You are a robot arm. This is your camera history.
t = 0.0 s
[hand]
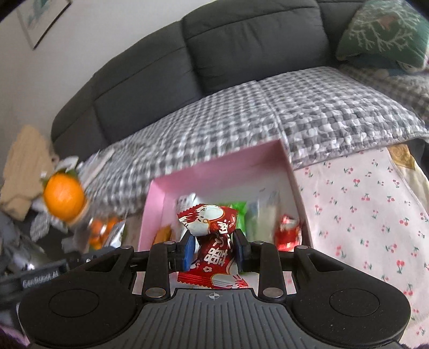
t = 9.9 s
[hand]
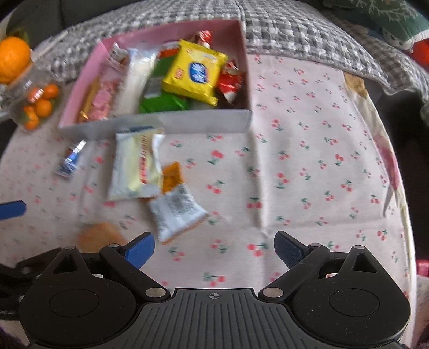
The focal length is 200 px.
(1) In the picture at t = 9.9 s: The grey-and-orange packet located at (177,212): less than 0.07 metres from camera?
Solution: No
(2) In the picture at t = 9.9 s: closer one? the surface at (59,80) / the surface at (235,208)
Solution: The surface at (235,208)
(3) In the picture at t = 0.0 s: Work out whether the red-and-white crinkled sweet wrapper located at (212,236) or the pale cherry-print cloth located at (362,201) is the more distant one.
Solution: The pale cherry-print cloth
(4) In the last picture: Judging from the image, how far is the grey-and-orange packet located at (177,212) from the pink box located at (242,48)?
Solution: 0.227 metres
